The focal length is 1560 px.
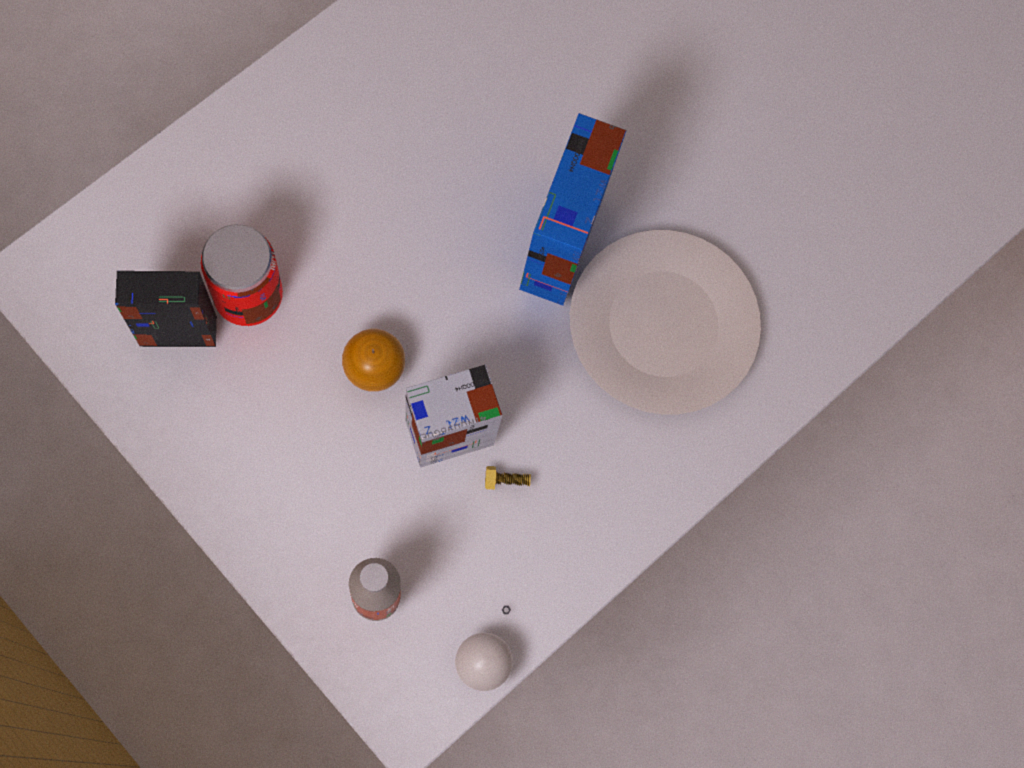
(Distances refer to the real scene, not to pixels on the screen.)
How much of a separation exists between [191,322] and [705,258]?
64.3 cm

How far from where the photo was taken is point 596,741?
2.704 meters

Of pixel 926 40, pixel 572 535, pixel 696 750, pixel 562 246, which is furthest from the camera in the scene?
pixel 696 750

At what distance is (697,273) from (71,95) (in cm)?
149.7

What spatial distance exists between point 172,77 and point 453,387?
4.815 feet

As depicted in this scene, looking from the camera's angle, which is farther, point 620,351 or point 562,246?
point 620,351

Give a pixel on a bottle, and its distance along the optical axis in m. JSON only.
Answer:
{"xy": [375, 589], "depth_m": 1.667}

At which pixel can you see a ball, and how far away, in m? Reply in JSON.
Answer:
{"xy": [483, 661], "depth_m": 1.765}

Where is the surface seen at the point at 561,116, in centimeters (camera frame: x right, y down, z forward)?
(6.4, -34.6, 201.3)

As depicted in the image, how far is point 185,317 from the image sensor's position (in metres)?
1.781

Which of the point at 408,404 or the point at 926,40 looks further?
the point at 926,40

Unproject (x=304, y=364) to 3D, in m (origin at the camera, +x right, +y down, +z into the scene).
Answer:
(-0.254, -0.024, 1.906)

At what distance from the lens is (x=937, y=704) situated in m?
2.762

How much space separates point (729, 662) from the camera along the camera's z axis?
108.46 inches

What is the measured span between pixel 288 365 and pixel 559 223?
39.4 cm

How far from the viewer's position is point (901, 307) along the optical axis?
1980mm

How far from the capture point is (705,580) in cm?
278.9

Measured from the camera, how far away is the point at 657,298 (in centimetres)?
195.5

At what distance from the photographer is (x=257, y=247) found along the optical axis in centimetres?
178.9
